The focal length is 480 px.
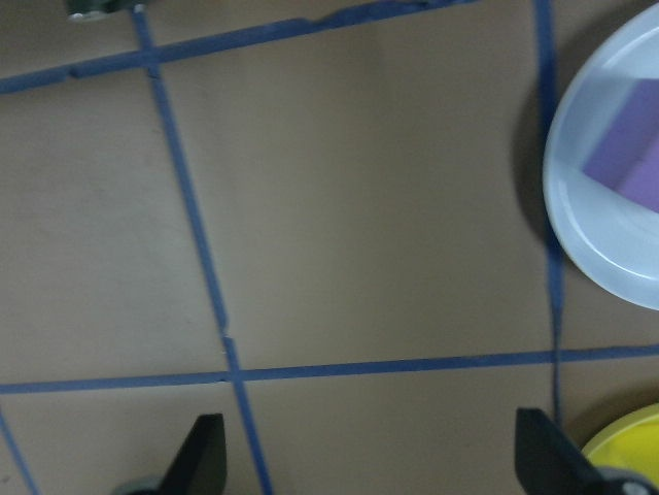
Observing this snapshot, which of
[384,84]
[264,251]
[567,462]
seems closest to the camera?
[567,462]

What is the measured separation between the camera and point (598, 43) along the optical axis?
0.911 ft

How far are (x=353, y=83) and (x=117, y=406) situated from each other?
1.100 ft

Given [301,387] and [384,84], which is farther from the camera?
[301,387]

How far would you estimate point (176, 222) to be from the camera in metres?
0.349

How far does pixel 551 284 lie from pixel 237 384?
0.253 m

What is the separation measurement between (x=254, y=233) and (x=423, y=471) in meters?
0.244

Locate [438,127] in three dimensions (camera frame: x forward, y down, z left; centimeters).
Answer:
(30.4, -7.6, -6.7)

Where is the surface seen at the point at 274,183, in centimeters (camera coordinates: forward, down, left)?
(33.0, -4.4, 4.1)

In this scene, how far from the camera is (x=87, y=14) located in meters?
0.268

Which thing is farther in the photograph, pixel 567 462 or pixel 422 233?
pixel 422 233

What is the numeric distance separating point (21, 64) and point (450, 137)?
295 millimetres

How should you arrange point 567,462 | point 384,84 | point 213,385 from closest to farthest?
1. point 567,462
2. point 384,84
3. point 213,385

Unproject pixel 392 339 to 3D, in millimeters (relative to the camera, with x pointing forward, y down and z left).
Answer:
(359, 70, -45)

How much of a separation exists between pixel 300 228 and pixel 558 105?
18.3 cm

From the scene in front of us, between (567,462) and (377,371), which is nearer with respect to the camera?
(567,462)

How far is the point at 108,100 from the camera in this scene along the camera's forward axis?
1.066 feet

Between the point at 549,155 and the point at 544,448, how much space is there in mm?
216

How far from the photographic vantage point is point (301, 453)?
0.408 metres

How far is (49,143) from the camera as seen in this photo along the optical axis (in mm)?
341

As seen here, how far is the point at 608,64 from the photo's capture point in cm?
27.6

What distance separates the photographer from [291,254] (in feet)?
1.136

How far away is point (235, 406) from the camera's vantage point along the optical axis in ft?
1.311
